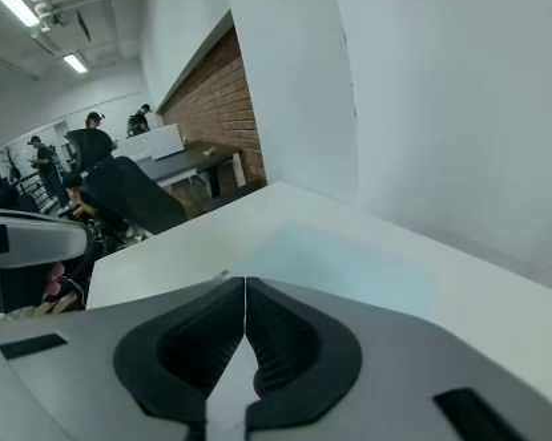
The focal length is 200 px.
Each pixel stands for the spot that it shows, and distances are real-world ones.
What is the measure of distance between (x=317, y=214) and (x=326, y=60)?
0.333m

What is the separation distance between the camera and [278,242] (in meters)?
0.411

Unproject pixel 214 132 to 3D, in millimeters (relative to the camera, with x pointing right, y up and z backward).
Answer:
(-517, 743, -1538)

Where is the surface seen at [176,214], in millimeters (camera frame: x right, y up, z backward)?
(-541, 19, -1022)

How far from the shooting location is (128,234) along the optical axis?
6.065 ft

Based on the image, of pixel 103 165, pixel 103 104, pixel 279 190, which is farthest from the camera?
pixel 103 104

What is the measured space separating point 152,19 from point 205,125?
57.68 inches

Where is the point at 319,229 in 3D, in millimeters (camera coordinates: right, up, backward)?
(91, -19, -423)

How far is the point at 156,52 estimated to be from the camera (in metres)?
1.603

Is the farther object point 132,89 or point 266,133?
point 132,89

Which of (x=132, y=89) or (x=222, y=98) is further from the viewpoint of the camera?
(x=132, y=89)

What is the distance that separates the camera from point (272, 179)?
2.392 feet

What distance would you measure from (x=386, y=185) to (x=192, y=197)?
268.7cm

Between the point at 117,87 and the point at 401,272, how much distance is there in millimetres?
5363

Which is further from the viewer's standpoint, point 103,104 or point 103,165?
point 103,104

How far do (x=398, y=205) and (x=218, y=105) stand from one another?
1.294m

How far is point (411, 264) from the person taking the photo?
0.302 metres

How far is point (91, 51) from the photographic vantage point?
78.40 inches

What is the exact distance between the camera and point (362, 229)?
396mm

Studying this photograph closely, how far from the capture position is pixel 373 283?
293mm

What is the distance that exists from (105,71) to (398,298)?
5.563 m

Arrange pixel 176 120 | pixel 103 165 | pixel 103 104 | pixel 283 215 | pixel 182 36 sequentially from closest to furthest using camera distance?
pixel 283 215 < pixel 103 165 < pixel 182 36 < pixel 176 120 < pixel 103 104

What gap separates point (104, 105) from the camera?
300.8cm
